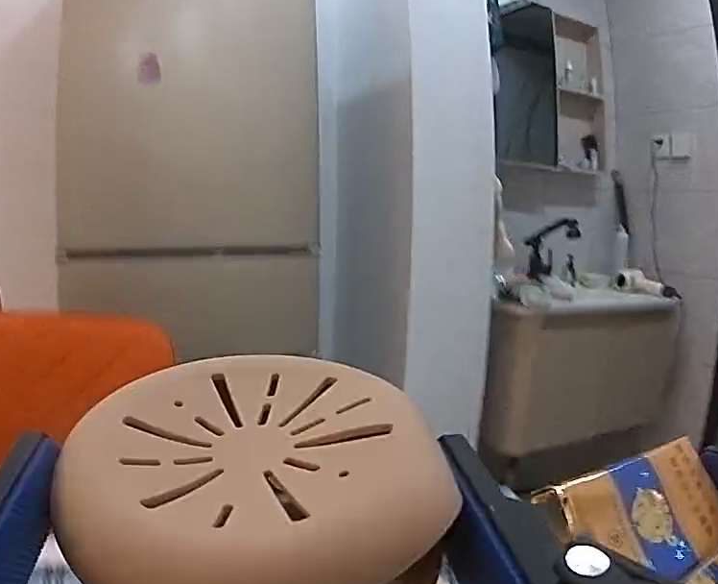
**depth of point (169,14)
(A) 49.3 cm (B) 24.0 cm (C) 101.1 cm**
(C)

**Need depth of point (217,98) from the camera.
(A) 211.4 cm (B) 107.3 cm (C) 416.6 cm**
(B)

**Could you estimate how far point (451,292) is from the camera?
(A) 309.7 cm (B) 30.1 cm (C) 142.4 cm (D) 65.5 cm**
(C)

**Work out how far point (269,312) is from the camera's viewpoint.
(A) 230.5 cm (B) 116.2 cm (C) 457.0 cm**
(B)

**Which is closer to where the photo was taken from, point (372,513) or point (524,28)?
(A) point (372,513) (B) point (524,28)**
(A)

